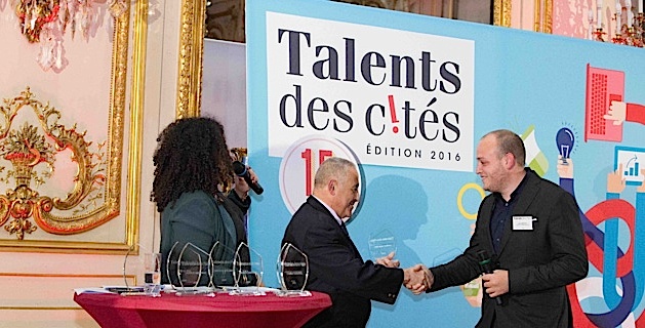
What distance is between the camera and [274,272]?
480 cm

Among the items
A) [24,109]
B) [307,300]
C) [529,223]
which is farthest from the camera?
[24,109]

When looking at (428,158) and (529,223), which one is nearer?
(529,223)

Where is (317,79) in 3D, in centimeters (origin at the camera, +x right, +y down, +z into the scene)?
(-2, -41, 491)

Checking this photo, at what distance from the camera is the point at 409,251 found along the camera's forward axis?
511cm

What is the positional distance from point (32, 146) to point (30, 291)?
73 cm

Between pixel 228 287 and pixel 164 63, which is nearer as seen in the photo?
pixel 228 287

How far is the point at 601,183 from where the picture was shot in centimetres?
560

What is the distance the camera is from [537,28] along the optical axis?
6469 millimetres

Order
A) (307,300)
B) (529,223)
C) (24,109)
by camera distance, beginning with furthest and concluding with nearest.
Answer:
1. (24,109)
2. (529,223)
3. (307,300)

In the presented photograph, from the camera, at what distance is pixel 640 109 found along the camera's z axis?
5703mm

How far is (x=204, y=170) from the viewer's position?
12.6 feet

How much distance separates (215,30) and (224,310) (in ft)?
13.0

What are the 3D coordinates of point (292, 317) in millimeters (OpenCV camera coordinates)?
(-94, 484, 3221)

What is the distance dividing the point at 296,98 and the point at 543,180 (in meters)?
1.24

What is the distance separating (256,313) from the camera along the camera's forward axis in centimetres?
308

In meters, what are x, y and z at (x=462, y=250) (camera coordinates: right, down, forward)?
(0.72, 0.45, 5.26)

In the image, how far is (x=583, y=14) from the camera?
21.9 feet

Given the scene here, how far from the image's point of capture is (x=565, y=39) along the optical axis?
5551 millimetres

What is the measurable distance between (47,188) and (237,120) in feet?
3.97

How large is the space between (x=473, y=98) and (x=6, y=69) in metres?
2.36

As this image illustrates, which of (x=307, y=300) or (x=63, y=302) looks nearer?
(x=307, y=300)

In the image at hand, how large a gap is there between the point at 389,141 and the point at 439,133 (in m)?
0.29
